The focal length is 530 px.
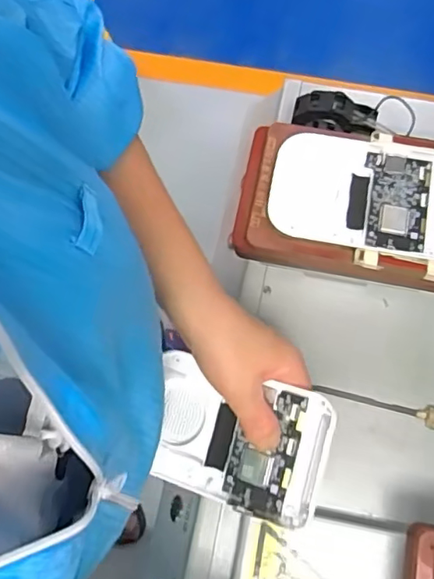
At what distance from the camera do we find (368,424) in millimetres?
497

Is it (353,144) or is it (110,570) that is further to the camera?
(110,570)

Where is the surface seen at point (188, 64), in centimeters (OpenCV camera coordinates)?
(-9.5, -76.6, 175.1)

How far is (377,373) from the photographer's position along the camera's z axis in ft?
1.691

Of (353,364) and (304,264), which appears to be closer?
(304,264)

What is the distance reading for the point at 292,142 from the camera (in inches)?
18.05

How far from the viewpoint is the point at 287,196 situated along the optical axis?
44.8 centimetres

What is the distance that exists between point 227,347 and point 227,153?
152.7 centimetres

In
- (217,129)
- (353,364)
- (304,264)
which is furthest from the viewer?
(217,129)

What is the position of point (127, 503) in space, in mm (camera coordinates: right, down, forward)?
(-56, 136, 369)

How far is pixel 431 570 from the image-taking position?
0.404 meters

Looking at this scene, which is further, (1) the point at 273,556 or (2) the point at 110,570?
(2) the point at 110,570

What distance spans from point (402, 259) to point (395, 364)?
13.2 centimetres

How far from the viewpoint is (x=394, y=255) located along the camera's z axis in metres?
0.427

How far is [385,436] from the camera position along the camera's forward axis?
0.494 meters

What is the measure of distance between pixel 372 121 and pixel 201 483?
0.363 m

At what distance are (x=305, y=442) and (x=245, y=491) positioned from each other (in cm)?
6.0

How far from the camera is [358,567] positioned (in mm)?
458

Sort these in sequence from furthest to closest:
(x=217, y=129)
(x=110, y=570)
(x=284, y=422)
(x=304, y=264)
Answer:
1. (x=217, y=129)
2. (x=110, y=570)
3. (x=304, y=264)
4. (x=284, y=422)

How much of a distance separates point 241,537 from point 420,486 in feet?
0.537

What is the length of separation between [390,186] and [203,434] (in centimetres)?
26.2

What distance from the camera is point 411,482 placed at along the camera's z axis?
0.486 metres

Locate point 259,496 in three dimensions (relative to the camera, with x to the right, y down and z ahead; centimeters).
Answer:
(3.4, 15.7, 42.6)
